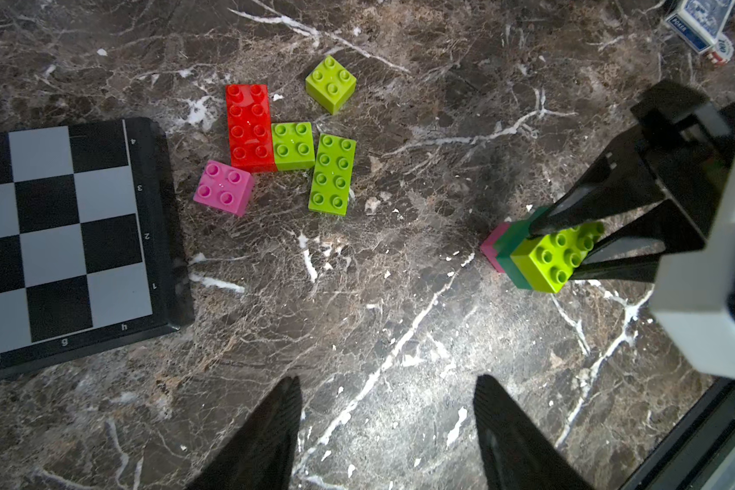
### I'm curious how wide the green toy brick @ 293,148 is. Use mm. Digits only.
31

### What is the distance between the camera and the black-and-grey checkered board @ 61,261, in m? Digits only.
0.182

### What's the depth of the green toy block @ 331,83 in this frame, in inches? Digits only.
9.7

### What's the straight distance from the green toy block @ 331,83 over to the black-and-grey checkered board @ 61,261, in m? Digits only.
0.217

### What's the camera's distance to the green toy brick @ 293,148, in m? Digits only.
0.235

